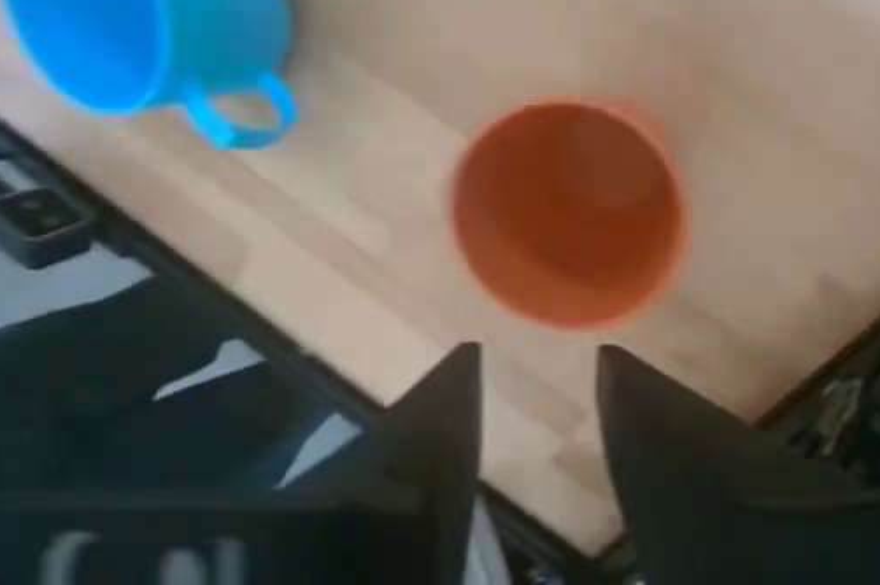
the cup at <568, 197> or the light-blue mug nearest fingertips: cup
